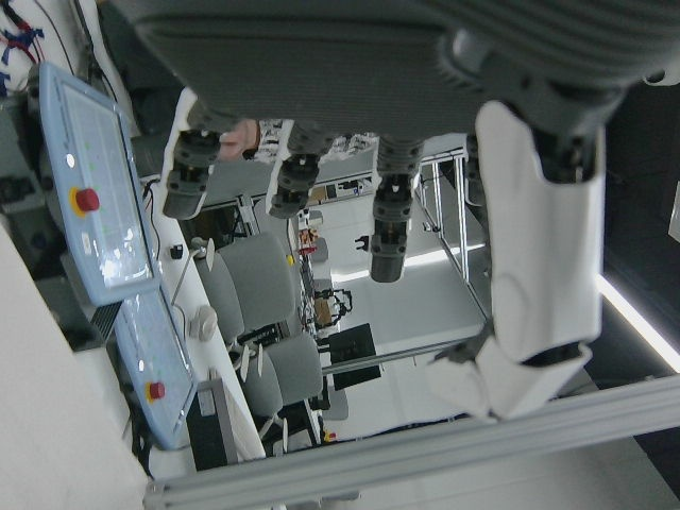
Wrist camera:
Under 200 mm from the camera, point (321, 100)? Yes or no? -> Yes
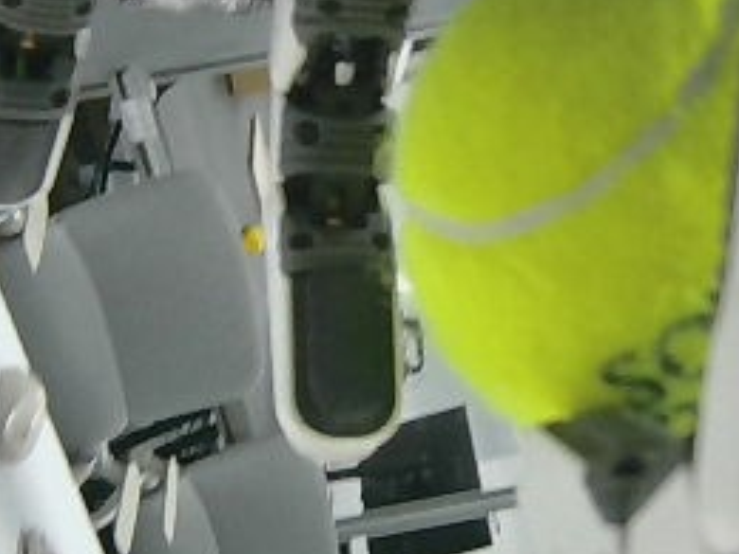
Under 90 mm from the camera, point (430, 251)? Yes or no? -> No
